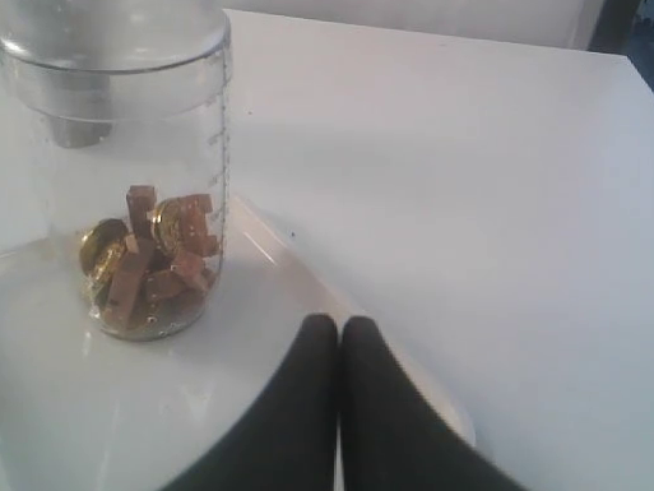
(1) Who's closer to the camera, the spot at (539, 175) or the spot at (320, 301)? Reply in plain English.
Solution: Closer: the spot at (320, 301)
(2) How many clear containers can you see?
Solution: Just one.
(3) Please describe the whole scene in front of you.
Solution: My two dark gripper fingers reach in from the bottom of the view over a pale tray on a white surface. On the left of the tray is a clear container with a silvery top, with reddish-brown blocks and shiny gold-coloured round pieces at the bottom. The rest of the white surface is mostly empty.
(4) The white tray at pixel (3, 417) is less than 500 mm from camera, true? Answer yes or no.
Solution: Yes.
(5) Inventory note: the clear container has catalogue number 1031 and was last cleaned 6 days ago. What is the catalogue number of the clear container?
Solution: The clear container's catalogue number is 1031.
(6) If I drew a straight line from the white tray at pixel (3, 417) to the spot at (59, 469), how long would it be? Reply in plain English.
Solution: roughly 40 mm
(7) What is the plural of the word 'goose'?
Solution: Geese.
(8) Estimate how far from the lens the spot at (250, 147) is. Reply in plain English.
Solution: Looks like 483 mm.
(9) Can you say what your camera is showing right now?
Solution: A clear container holding small brown blocks and gold-coloured round pieces stands on a white tray, with two dark gripper fingers in front.
